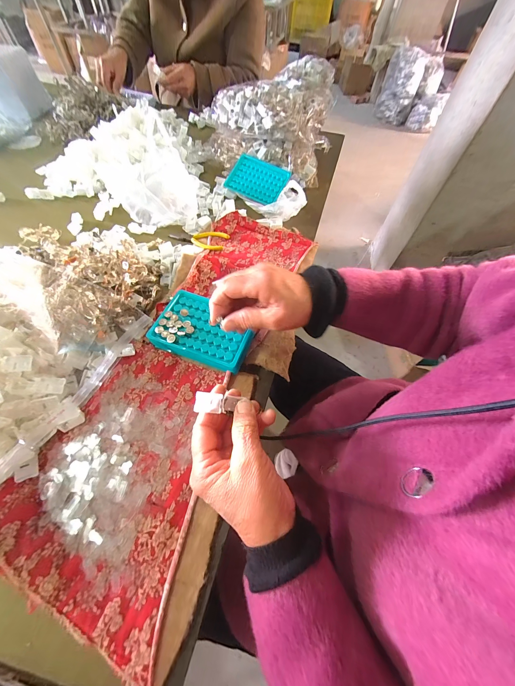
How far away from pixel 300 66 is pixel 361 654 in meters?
1.045

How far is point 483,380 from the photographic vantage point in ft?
0.739

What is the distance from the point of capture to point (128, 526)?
0.255m

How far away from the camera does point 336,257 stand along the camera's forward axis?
1418mm

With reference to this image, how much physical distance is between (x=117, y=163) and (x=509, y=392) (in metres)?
0.788

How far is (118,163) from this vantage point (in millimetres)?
575

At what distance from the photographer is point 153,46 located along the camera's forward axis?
0.940 metres

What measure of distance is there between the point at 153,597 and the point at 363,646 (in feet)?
0.588

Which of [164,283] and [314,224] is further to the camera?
[314,224]

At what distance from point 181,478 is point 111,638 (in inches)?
4.99

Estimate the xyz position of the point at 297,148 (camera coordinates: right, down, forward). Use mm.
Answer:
(94, -457, 584)

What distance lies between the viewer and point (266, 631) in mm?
177

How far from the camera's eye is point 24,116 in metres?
0.767

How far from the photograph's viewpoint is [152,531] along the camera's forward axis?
255mm

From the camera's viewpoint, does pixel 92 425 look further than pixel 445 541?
Yes

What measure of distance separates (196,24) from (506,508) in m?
1.406

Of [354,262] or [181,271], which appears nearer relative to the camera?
[181,271]

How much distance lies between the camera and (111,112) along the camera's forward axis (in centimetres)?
73.0

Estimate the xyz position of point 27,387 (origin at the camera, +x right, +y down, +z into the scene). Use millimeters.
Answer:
(-277, 54, 300)

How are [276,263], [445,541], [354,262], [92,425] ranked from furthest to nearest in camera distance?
[354,262] > [276,263] > [92,425] > [445,541]

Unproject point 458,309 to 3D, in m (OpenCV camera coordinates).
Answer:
(0.244, -0.040, 0.302)

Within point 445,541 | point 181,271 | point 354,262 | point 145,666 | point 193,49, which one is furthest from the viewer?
point 354,262

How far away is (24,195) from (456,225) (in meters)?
1.394
